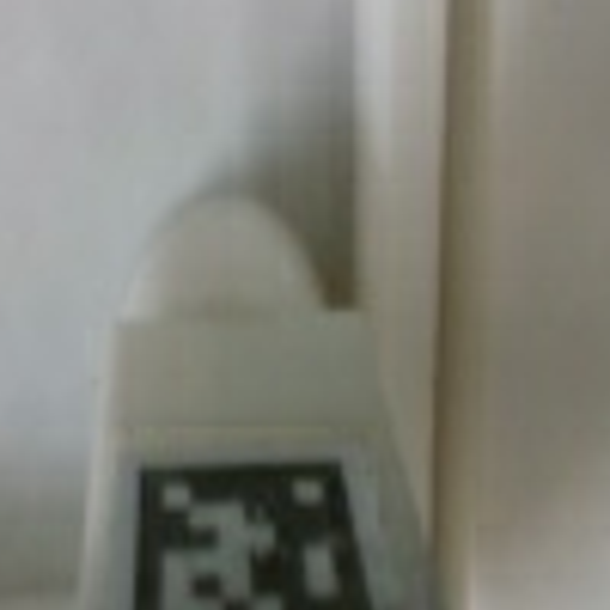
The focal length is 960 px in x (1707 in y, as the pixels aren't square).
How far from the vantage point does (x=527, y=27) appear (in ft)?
0.370

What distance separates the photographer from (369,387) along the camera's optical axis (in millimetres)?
101

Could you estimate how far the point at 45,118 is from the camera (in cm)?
13.3

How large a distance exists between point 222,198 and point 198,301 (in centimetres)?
2.1

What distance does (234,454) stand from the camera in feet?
0.302

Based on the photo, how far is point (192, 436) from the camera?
0.094 m

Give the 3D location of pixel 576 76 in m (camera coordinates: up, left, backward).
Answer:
(0.014, -0.030, -0.114)

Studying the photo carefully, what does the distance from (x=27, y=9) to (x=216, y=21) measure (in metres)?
0.026

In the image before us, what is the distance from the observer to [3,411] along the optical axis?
0.458ft

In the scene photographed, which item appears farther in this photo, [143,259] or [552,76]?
[143,259]

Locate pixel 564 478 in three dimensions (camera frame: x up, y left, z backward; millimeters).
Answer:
(-12, -32, -125)

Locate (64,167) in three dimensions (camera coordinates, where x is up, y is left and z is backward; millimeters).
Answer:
(11, 34, -134)

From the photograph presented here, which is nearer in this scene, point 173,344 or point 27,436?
point 173,344

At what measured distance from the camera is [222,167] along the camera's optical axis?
0.136m

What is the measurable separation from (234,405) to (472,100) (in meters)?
0.036

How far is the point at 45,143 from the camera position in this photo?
133 millimetres

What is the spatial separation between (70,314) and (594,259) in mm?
71

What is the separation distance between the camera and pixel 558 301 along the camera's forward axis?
120 mm

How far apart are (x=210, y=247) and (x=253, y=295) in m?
0.010

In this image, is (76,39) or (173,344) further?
(76,39)

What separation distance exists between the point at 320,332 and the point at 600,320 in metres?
0.036
